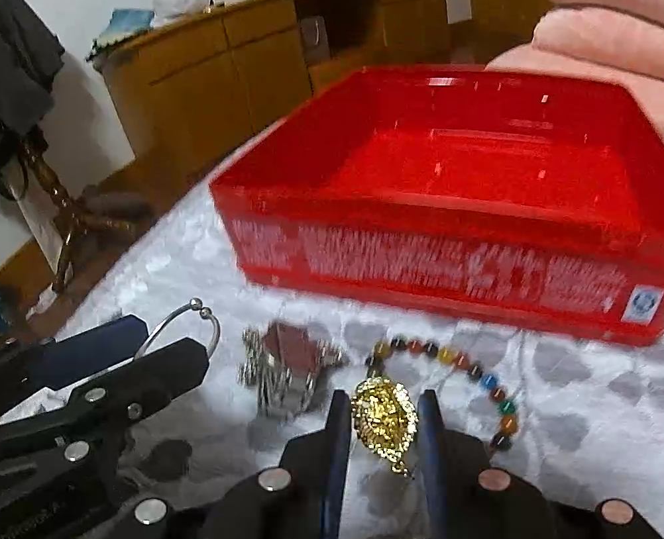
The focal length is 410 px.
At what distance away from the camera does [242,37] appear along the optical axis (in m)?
1.465

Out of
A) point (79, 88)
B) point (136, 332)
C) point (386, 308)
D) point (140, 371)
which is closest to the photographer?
point (140, 371)

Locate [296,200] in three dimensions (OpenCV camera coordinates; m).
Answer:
(-0.017, -0.032, 0.187)

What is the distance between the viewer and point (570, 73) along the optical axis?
25.32 inches

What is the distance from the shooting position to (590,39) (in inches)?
25.14

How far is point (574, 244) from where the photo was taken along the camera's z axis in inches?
5.43

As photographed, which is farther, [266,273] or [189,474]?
[266,273]

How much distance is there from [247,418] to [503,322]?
0.427 feet

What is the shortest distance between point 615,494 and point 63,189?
1.677 meters

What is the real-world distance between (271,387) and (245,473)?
1.59 inches

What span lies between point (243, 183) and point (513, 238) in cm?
16.0

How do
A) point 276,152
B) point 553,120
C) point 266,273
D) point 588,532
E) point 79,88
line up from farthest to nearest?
point 79,88 → point 553,120 → point 276,152 → point 266,273 → point 588,532

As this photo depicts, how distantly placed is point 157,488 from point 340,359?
11.0 cm

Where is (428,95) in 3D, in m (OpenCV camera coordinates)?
(0.083, -0.160, 0.341)

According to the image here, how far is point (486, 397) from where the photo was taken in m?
0.159

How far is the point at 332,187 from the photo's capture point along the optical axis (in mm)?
322

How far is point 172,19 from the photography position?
1.337 m

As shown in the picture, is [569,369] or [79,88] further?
[79,88]

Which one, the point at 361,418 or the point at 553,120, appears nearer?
the point at 361,418

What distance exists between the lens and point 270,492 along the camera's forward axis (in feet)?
0.232

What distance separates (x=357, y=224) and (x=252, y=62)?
5.426ft

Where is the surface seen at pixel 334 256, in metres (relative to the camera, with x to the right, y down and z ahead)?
(0.001, -0.006, 0.202)

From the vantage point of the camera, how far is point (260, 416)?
0.178 m
